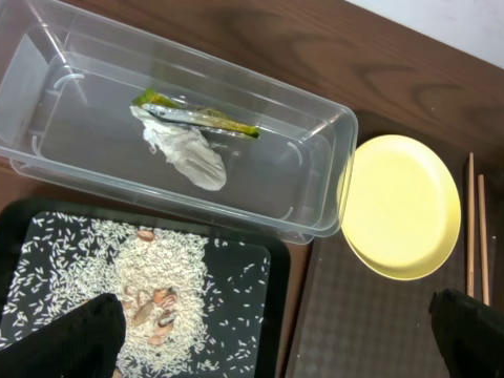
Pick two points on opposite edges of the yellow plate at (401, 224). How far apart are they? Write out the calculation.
Physical span ≈ 18.5 cm
Opposite edges: (391, 278), (416, 141)
Apparent span = √((416 - 391)² + (278 - 141)²) = 139 px
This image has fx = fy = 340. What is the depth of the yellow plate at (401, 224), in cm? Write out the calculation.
Distance = focal length × physical span / apparent span = 340 × 18.5 / 139 = 45.3 cm
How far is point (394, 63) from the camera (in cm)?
49.7
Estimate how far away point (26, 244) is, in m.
0.323
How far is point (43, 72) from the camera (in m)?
0.340
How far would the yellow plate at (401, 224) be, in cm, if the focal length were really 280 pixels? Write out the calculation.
Distance = focal length × physical span / apparent span = 280 × 18.5 / 139 = 37.3 cm
